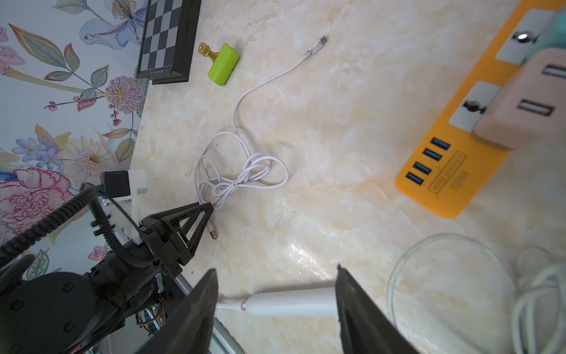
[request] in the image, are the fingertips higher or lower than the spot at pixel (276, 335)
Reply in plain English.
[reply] The fingertips are higher in the image.
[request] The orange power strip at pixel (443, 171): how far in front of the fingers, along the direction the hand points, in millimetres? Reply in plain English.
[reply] The approach depth from the fingertips to the orange power strip at pixel (443, 171) is about 74 mm.
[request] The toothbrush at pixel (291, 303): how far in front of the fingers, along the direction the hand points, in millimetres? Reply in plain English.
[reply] The approach depth from the fingertips to the toothbrush at pixel (291, 303) is about 79 mm.
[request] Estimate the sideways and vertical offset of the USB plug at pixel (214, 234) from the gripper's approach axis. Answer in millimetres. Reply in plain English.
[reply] The alignment correction needed for the USB plug at pixel (214, 234) in the gripper's frame is 106 mm to the left and 148 mm down.
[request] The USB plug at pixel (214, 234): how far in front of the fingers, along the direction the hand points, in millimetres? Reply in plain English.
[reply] The approach depth from the fingertips to the USB plug at pixel (214, 234) is about 186 mm.
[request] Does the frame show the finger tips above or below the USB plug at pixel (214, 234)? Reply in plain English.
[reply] The finger tips appear below the USB plug at pixel (214, 234) in the frame.
